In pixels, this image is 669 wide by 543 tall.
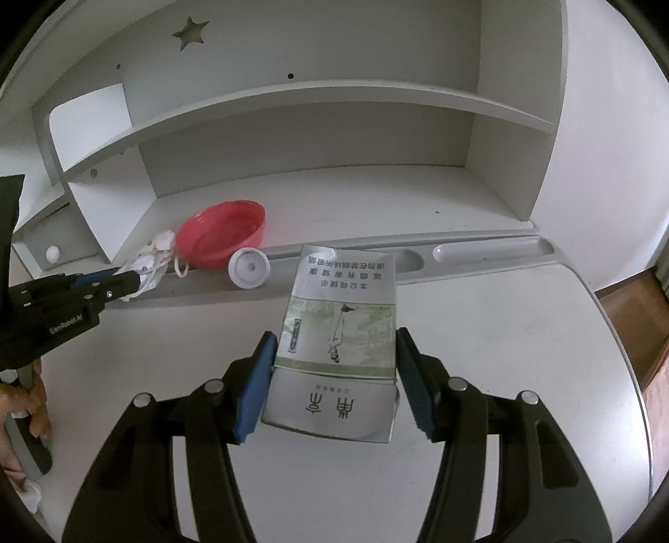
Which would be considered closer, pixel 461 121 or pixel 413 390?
pixel 413 390

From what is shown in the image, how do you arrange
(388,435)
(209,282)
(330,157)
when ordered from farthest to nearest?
(330,157), (209,282), (388,435)

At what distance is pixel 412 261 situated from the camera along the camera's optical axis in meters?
0.214

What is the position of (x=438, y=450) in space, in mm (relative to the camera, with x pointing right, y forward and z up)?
(60, 113, -100)

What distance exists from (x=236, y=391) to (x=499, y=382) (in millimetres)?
158

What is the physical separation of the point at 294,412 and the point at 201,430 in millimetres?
46

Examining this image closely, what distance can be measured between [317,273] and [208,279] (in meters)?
0.130

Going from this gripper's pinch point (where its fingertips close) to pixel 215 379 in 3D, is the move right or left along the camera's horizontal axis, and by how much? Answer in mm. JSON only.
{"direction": "left", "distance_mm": 44}

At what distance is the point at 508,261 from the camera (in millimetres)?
208

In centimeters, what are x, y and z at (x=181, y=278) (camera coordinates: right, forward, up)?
(-14.3, 21.3, -0.4)

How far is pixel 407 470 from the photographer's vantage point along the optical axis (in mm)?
107

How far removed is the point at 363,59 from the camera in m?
0.226

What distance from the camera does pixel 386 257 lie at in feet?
0.455

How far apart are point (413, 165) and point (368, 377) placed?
333mm

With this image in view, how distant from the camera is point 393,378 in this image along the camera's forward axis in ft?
0.330

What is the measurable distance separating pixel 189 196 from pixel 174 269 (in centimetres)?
15.6

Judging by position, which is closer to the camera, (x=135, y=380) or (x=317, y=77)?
(x=135, y=380)

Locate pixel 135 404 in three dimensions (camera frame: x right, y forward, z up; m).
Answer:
(-0.068, 0.061, -0.045)

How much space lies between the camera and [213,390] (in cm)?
7.4

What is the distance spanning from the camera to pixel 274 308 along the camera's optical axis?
0.626 feet

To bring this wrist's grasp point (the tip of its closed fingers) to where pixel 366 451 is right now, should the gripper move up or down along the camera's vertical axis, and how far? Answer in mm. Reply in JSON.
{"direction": "down", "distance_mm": 61}

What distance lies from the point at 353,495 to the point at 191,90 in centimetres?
41.4

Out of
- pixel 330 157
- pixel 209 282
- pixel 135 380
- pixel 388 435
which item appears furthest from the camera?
pixel 330 157

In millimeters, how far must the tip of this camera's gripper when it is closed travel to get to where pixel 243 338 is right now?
79

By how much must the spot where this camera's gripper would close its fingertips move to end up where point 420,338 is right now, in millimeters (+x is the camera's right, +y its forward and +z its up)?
(57, 35, -6)

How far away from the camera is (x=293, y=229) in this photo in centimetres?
25.0

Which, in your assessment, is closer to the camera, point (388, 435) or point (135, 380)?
point (388, 435)
